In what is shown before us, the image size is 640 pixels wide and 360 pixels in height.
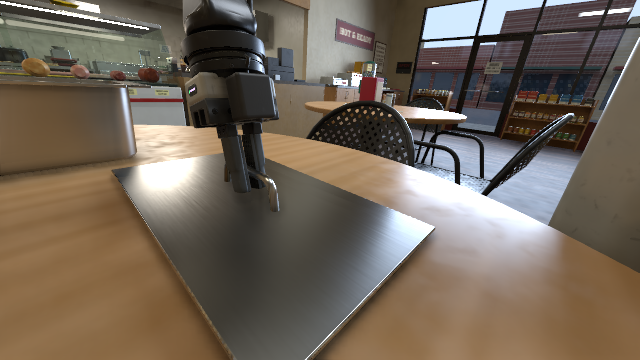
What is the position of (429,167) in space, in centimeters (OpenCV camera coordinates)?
(68.0, -7.8, 146.6)

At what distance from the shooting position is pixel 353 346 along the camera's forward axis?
11.2cm

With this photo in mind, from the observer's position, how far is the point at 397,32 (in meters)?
6.61

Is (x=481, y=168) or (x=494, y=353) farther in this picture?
(x=481, y=168)

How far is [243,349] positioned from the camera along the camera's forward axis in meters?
0.10

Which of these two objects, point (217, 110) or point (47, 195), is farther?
point (47, 195)

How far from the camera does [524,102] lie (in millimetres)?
4856

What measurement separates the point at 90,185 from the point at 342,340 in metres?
0.30

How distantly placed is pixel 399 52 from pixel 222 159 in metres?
7.68

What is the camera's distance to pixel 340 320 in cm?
11.7

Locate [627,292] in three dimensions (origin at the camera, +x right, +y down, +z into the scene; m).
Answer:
(0.203, 0.074, 0.156)

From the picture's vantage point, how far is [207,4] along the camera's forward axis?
0.582 ft

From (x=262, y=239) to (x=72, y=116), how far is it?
11.69 inches

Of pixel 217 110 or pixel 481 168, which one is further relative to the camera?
pixel 481 168

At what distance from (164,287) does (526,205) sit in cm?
274.3

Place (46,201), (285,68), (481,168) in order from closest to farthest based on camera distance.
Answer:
(46,201) → (481,168) → (285,68)

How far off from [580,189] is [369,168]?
0.795ft

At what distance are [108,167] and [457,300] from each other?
398mm

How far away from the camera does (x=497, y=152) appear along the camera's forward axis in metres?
4.06

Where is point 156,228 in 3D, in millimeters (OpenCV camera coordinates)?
(-123, 37, 178)

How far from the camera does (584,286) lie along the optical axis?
0.16 meters

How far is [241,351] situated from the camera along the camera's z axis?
0.10m

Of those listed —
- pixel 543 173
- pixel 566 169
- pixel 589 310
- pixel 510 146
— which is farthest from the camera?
pixel 510 146
